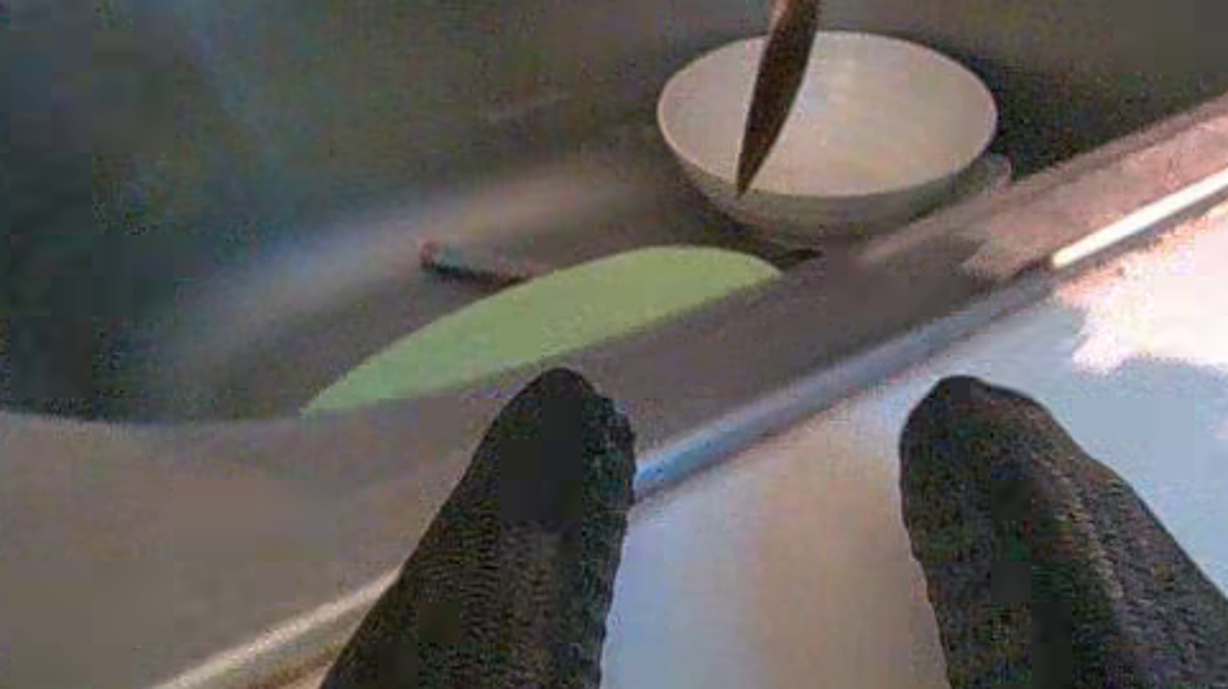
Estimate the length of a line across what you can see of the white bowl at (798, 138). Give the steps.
Physical span ≈ 15.6 cm
Opposite edges: (676, 150), (993, 119)
Span in pixels = √((993 - 676)² + (150 - 119)²) = 319 px
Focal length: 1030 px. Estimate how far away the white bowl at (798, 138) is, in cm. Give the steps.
Distance from the camera = focal length × physical span / span in pixels = 1030 × 15.6 / 319 = 50.4 cm
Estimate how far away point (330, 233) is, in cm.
48.7
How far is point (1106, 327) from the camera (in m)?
0.15
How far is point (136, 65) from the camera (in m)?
0.40
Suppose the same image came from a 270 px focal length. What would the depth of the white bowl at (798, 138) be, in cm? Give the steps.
Distance from the camera = focal length × physical span / span in pixels = 270 × 15.6 / 319 = 13.2 cm
